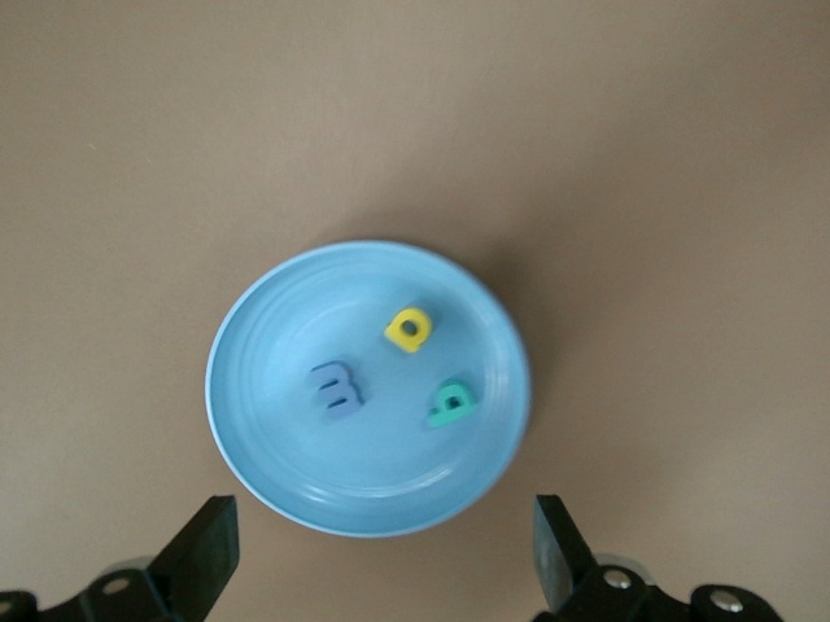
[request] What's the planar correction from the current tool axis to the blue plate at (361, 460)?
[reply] 29 mm to the left, 51 mm down
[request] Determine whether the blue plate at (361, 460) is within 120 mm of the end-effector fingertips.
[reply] no
